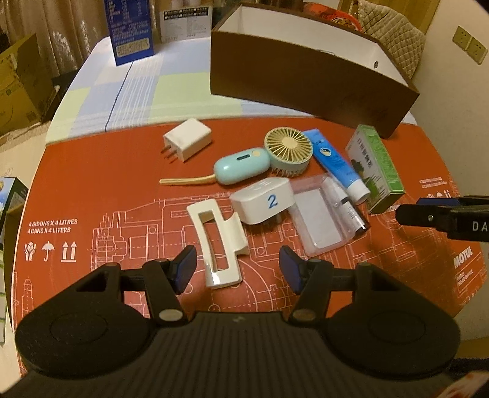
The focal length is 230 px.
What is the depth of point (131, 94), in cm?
34.9
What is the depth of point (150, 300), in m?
0.068
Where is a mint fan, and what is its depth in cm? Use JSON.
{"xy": [287, 152], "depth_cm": 27.0}
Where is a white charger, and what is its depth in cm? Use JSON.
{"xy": [188, 143], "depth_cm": 27.2}
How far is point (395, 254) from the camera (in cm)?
24.3
